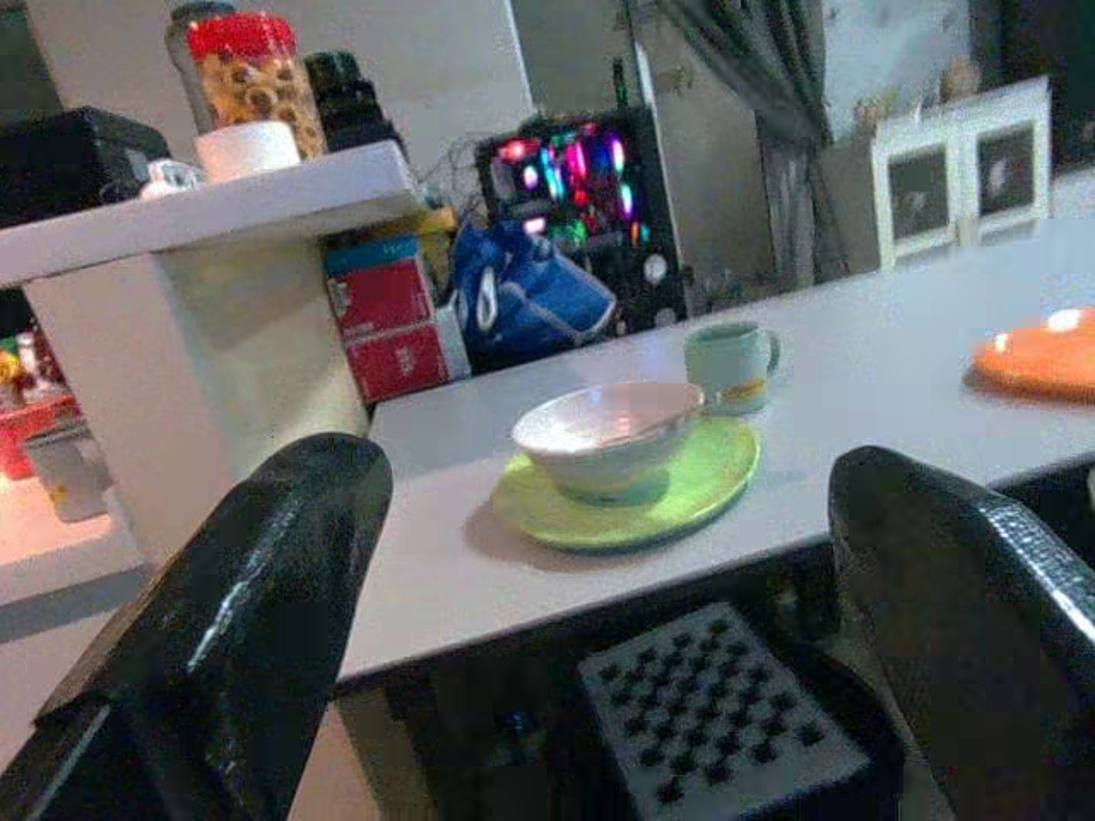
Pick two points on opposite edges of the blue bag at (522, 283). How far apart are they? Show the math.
True span ≈ 23.0 cm
Edges: (454, 303), (579, 268)
Span in the image = √((579 - 454)² + (303 - 268)²) = 130 px
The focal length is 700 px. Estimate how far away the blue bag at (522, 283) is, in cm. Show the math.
Distance from the camera = focal length × true span / span in the image = 700 × 23.0 / 130 = 123.8 cm
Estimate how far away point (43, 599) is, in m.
0.564
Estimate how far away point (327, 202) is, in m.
0.519
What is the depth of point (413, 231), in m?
1.203
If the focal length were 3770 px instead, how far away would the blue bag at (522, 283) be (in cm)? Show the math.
Distance from the camera = focal length × true span / span in the image = 3770 × 23.0 / 130 = 667.0 cm
